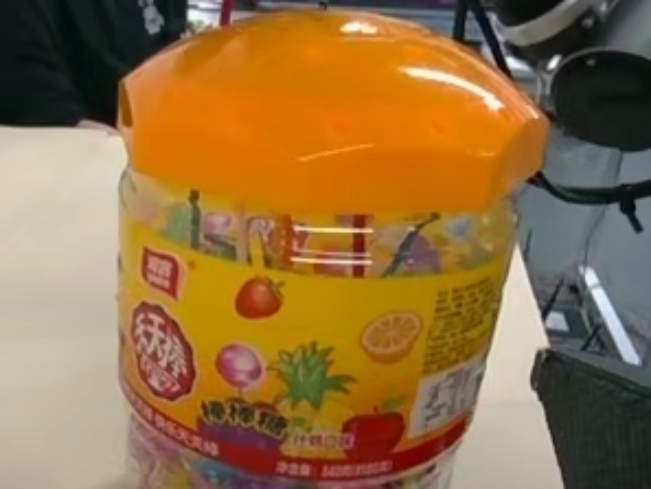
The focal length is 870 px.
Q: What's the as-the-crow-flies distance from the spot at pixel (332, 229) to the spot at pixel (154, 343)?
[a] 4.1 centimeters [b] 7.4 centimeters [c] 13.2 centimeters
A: b
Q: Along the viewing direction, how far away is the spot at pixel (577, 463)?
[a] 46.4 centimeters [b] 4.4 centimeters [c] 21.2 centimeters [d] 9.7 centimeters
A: d
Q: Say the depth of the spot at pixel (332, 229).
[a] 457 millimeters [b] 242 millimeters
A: b
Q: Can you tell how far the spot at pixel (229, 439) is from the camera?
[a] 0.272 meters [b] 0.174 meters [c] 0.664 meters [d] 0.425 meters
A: a
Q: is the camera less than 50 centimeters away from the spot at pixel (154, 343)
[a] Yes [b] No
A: a
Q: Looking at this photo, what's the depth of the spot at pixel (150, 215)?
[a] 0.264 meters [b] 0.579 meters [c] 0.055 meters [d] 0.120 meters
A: a
